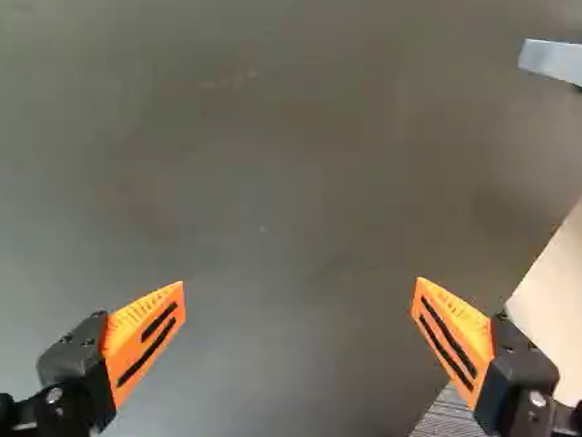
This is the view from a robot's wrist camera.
What distance is the spot at pixel column 75, row 27 from the camera at?
(A) 7.8 cm
(B) 18.4 cm
(C) 28.3 cm
(D) 12.0 cm
Answer: D
Can you tell how far the spot at pixel column 65, row 396 is from the camera?
(A) 10.0 cm
(B) 6.0 cm
Answer: A
Need to know the nearer one: the spot at pixel column 430, row 137 or the spot at pixel column 0, row 65.
(A) the spot at pixel column 430, row 137
(B) the spot at pixel column 0, row 65
Answer: B
Give me the range from the camera to the spot at pixel column 506, row 30.
(A) 17.0 cm
(B) 32.3 cm
Answer: A
